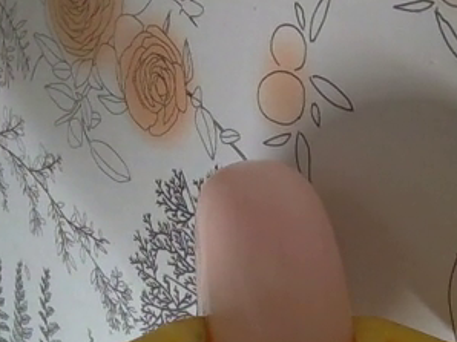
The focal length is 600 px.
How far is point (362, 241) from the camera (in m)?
0.11
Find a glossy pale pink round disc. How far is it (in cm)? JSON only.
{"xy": [273, 273], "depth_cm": 8.0}
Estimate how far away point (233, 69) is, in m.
0.13
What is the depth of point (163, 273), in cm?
15.3
